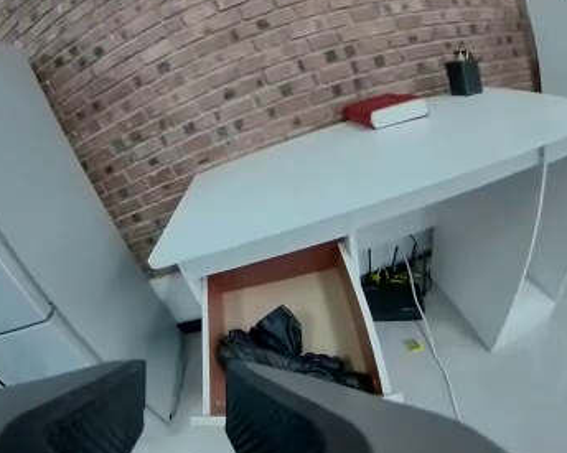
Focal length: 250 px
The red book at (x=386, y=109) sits six hundred sixty-five millimetres from the camera.
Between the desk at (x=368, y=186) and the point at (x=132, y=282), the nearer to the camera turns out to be the desk at (x=368, y=186).
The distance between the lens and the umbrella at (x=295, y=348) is four hundred fifty millimetres.
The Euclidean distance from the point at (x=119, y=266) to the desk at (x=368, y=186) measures eight hundred twenty-five millimetres.
